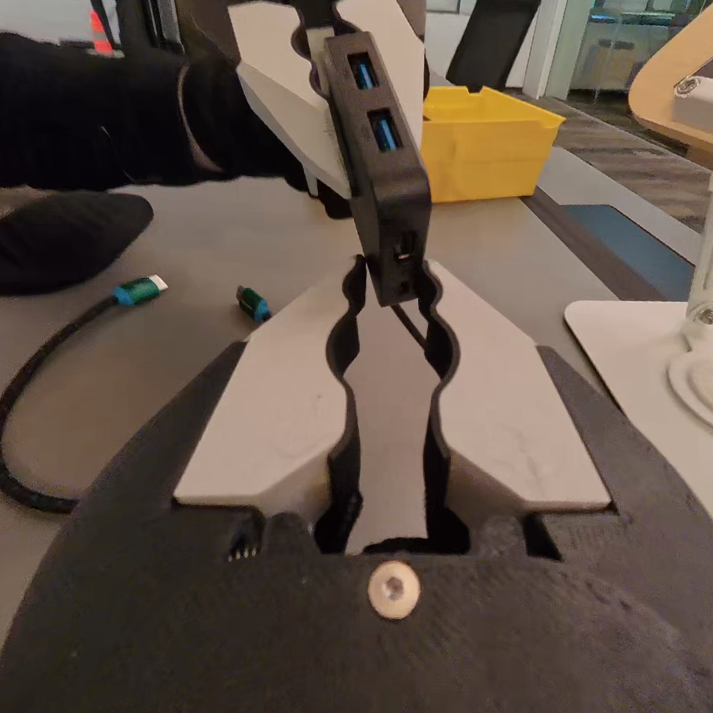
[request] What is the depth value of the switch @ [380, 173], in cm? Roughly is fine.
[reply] 9 cm.
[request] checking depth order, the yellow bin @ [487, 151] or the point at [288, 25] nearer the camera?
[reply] The point at [288, 25].
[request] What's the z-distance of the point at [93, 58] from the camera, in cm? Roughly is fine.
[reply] 27 cm.
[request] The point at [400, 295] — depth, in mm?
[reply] 127 mm.
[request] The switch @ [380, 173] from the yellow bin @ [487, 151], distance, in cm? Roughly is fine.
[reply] 45 cm.
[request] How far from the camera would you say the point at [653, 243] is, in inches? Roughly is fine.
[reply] 17 in.
